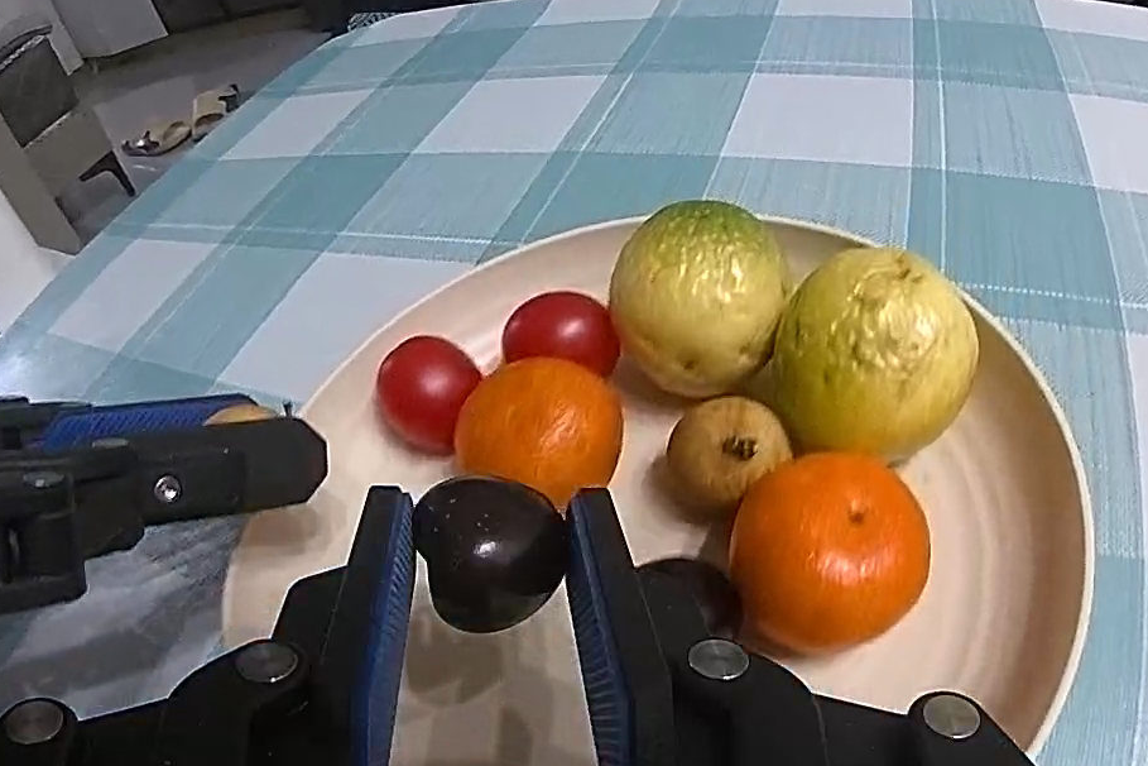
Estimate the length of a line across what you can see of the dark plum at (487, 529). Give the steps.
True size ≈ 2.5 cm
Opposite edges: (472, 478), (516, 624)
Size in the image = √((516 − 472)² + (624 − 478)²) = 152 px
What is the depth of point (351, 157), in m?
0.39
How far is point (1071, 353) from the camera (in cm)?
17.3
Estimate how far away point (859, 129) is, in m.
0.28
